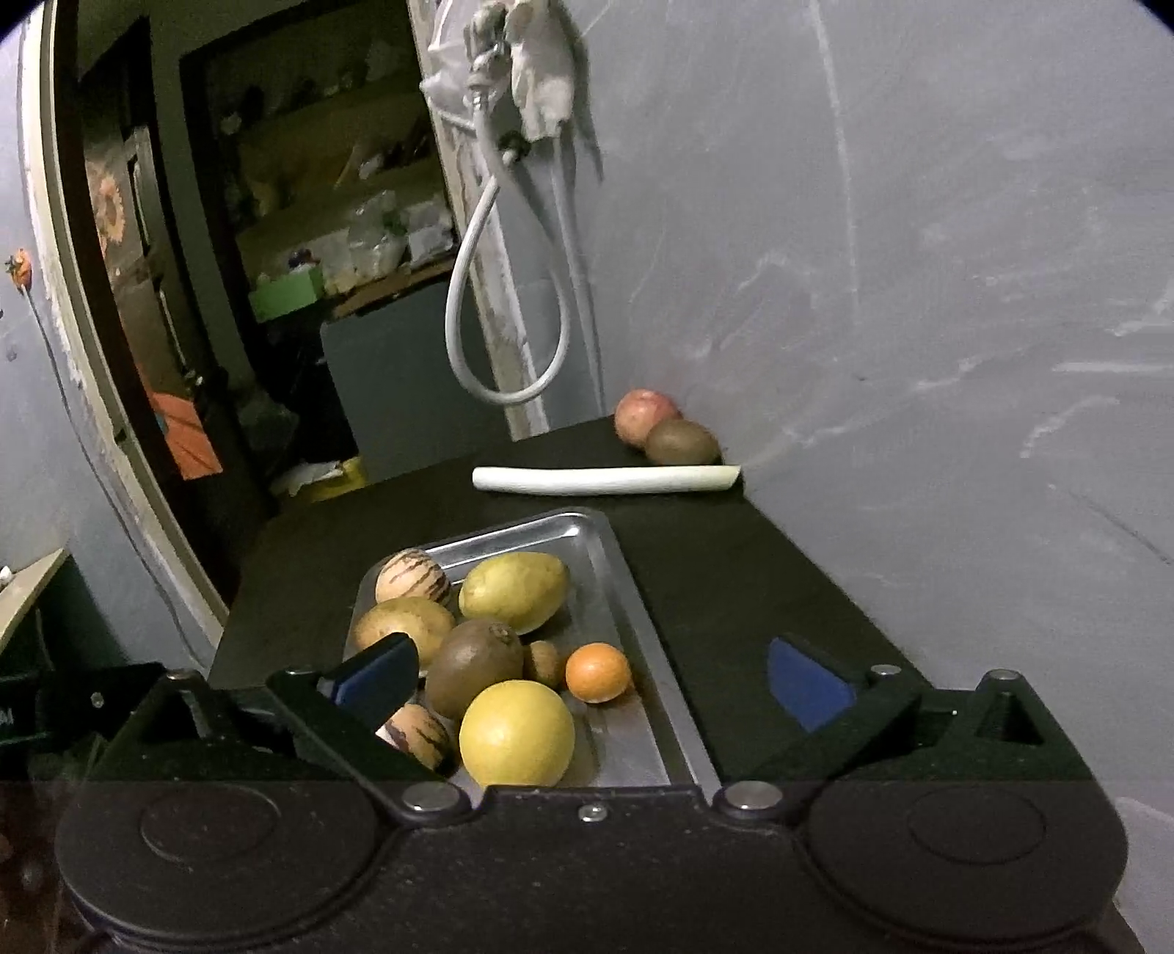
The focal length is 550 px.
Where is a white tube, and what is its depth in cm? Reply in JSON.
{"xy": [593, 481], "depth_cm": 47.2}
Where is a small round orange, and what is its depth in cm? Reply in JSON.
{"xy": [596, 677], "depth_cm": 28.0}
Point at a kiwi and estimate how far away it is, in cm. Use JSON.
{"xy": [483, 654], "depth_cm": 27.4}
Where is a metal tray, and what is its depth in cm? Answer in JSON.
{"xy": [633, 740], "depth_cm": 26.9}
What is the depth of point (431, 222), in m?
1.722
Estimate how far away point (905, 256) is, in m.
0.196
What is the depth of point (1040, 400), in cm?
15.2
